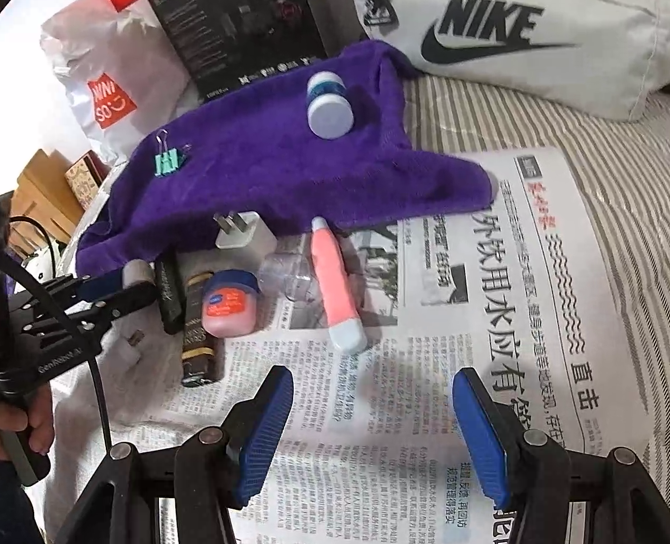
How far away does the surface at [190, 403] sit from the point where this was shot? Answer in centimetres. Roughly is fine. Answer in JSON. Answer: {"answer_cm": 17}
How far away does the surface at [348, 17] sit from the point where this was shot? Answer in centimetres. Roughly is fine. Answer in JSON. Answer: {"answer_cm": 38}
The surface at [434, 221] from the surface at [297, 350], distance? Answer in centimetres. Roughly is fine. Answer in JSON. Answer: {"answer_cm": 11}
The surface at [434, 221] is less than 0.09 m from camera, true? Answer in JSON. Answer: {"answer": false}
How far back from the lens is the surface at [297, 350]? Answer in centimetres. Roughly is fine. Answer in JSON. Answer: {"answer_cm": 17}
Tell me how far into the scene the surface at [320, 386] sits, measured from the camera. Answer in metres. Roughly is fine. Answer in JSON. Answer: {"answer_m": 0.15}
